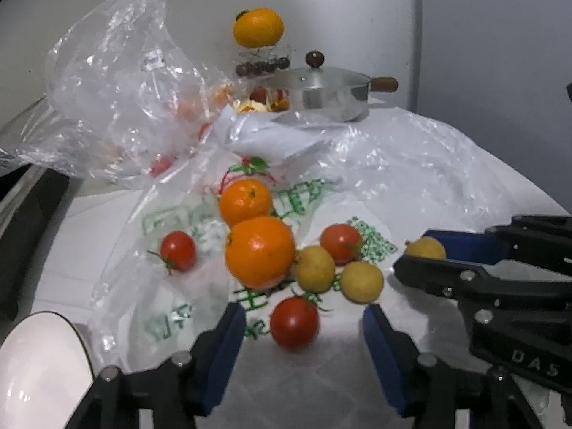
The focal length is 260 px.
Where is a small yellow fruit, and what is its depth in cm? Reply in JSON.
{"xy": [361, 281], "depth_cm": 14.0}
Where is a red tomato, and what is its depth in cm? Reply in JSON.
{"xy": [178, 248], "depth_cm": 16.2}
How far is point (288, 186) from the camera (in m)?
0.223
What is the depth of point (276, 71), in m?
0.420
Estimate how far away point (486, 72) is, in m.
0.321
